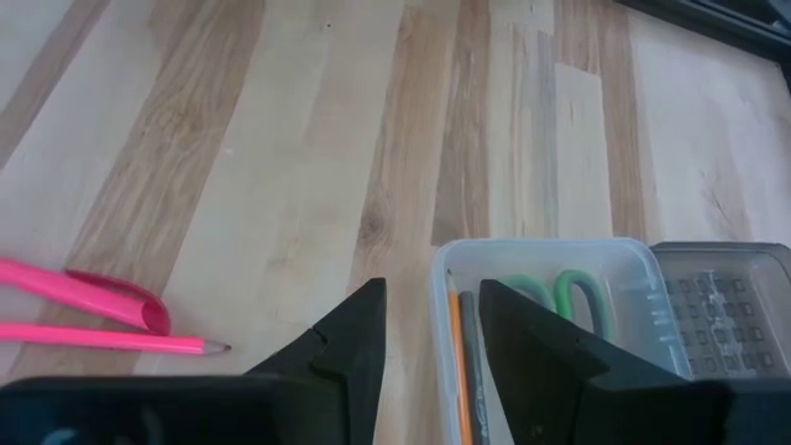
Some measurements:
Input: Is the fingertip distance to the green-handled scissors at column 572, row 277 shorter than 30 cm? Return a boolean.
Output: True
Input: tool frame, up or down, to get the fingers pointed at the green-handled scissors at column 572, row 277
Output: Down
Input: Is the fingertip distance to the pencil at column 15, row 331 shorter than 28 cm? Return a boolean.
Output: True
